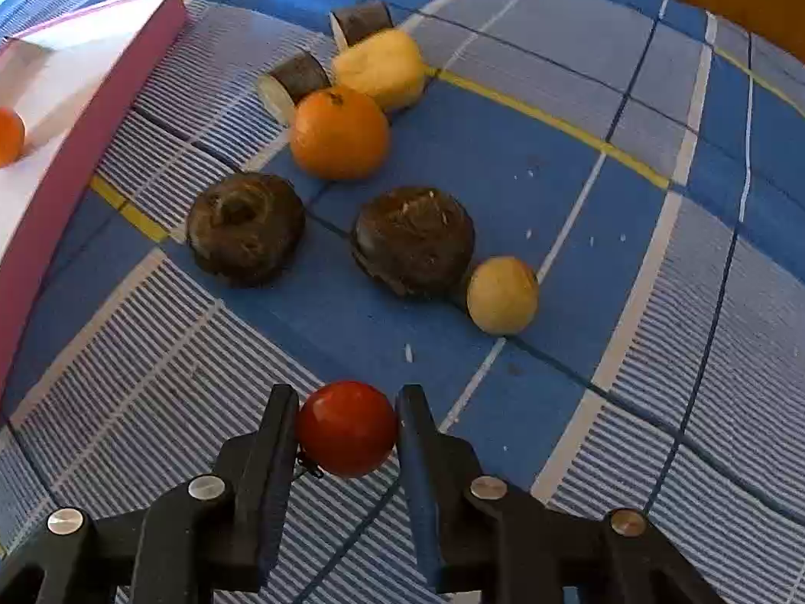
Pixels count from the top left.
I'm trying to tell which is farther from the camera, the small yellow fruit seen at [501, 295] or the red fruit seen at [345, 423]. small yellow fruit
